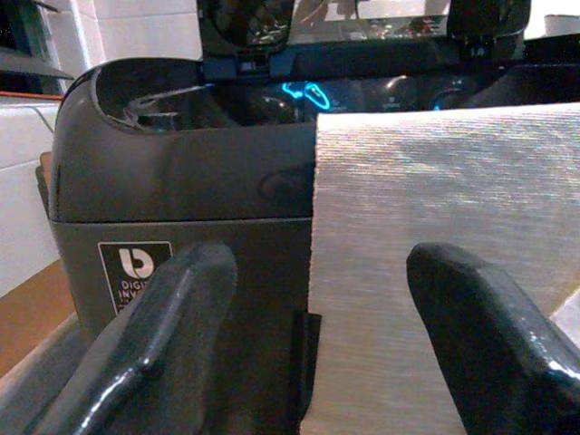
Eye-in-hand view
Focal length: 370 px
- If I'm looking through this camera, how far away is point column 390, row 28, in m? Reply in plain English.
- The camera is separated from point column 390, row 28 by 0.510 meters.
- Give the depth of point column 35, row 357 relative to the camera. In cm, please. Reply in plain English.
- Point column 35, row 357 lies at roughly 55.8 centimeters from the camera.
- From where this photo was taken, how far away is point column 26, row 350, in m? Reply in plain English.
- Looking through the camera, point column 26, row 350 is about 0.592 meters away.
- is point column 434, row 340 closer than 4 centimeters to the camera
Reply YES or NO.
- NO
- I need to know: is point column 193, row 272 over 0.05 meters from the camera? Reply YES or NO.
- YES
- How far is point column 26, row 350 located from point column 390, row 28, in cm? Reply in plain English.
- The real-world distance between point column 26, row 350 and point column 390, row 28 is approximately 74.8 centimeters.
